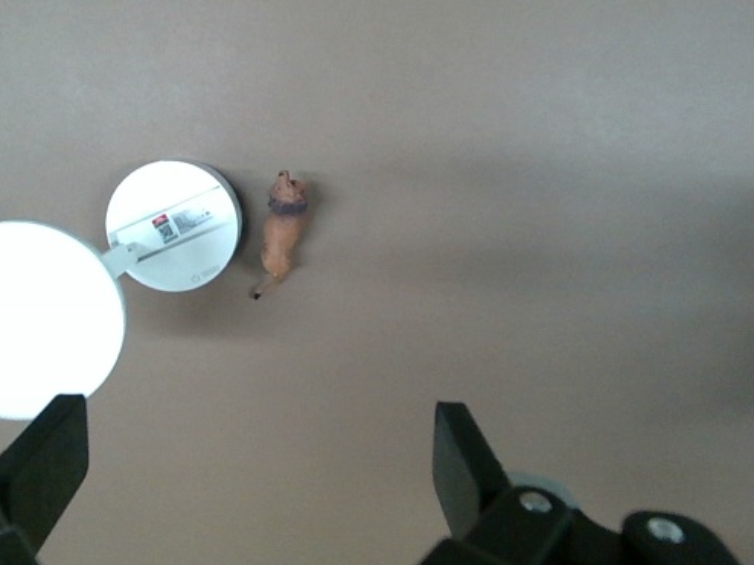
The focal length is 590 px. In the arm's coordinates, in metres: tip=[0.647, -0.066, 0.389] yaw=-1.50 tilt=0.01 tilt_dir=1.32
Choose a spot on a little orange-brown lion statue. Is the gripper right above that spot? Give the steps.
Little orange-brown lion statue: at (285, 221)
Where the gripper would land: (292, 250)
Error right in the picture ≈ -0.004 m
Error up in the picture ≈ 0.026 m
Picture right, in the arm's axes = (cos(yaw), sin(yaw)) = (cos(-1.50), sin(-1.50)) = (0.071, -0.997)
Picture up, in the arm's axes = (-sin(yaw), cos(yaw)) = (0.997, 0.071)
Move = error right · picture right + error up · picture up = -0.004 · (0.071, -0.997) + 0.026 · (0.997, 0.071) = (0.026, 0.006) m
New position = tip + move = (0.647, -0.066) + (0.026, 0.006) = (0.673, -0.060) m
Length of the move = √(0.026² + 0.006²) = 0.027 m
Lined up (within 0.02 m)? 0.027 ≥ 0.02, so no
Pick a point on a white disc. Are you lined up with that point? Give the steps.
White disc: at (17, 316)
Where the gripper would land: (292, 250)
Error right in the picture ≈ -0.154 m
Error up in the picture ≈ -0.009 m
Picture right, in the arm's axes = (cos(yaw), sin(yaw)) = (cos(-1.50), sin(-1.50)) = (0.071, -0.997)
Picture up, in the arm's axes = (-sin(yaw), cos(yaw)) = (0.997, 0.071)
Move = error right · picture right + error up · picture up = -0.154 · (0.071, -0.997) + (-0.009) · (0.997, 0.071) = (-0.020, 0.153) m
New position = tip + move = (0.647, -0.066) + (-0.020, 0.153) = (0.627, 0.087) m
Length of the move = √((-0.020)² + 0.153²) = 0.154 m
Lined up (within 0.02 m)? 0.154 ≥ 0.02, so no
